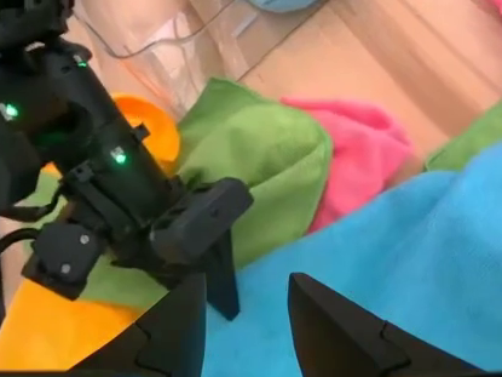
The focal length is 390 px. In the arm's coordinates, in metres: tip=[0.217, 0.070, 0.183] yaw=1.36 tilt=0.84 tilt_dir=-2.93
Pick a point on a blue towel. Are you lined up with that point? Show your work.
Blue towel: pixel (467, 256)
Where the gripper would land if it went straight down: (344, 342)
Gap right in the image ≈ 0.079 m
Gap up in the image ≈ 0.046 m
Image right, in the arm's axes = (cos(yaw), sin(yaw)) = (cos(1.36), sin(1.36)) = (0.209, 0.978)
Image up, in the arm's axes = (-sin(yaw), cos(yaw)) = (-0.978, 0.209)
Move = gap right × image right + gap up × image up = 0.079 × (0.209, 0.978) + 0.046 × (-0.978, 0.209) = (-0.028, 0.087) m
New position = tip + move = (0.217, 0.070) + (-0.028, 0.087) = (0.189, 0.157) m
Distance to move = √((-0.028)² + 0.087²) = 0.091 m
Lined up (within 0.02 m)? 0.091 ≥ 0.02, so no
